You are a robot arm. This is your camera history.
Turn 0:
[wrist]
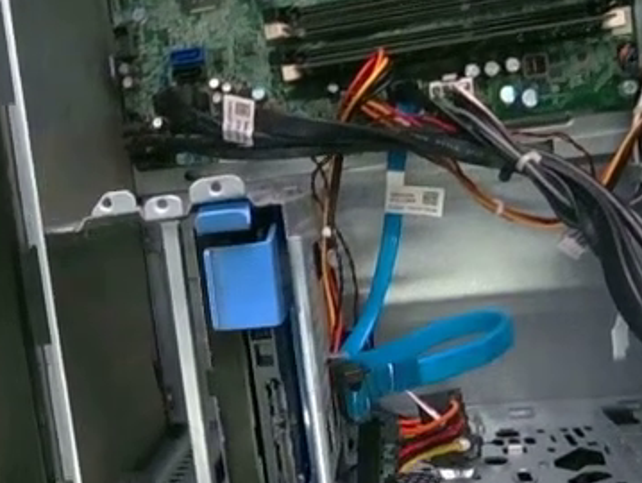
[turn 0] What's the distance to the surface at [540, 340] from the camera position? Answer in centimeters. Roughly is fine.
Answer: Approx. 37 cm
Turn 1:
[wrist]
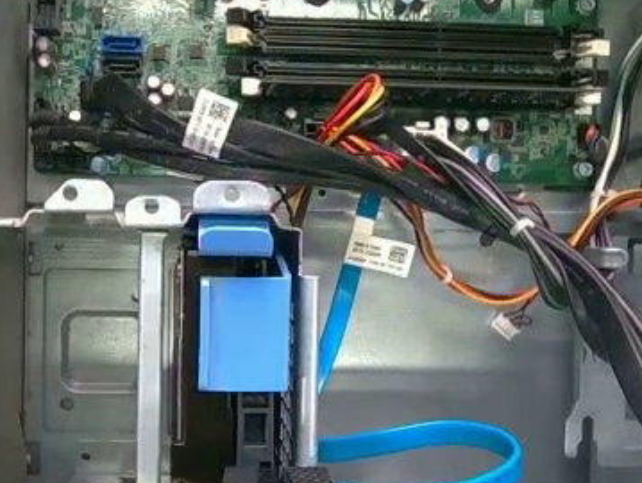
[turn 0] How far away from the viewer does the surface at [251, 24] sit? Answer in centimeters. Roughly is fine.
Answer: Approx. 35 cm
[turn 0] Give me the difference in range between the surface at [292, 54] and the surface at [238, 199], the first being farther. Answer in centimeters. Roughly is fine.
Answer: Approx. 11 cm
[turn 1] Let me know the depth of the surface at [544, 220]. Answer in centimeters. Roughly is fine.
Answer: Approx. 30 cm
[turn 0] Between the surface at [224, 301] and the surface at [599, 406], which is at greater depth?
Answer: The surface at [599, 406]
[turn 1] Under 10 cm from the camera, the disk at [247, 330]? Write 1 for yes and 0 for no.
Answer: 0
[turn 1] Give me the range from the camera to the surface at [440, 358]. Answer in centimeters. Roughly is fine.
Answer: Approx. 33 cm
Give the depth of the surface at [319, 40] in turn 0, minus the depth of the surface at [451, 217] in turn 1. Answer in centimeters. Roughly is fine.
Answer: 8 cm
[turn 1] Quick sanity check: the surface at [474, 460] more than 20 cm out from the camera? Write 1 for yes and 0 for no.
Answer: 1
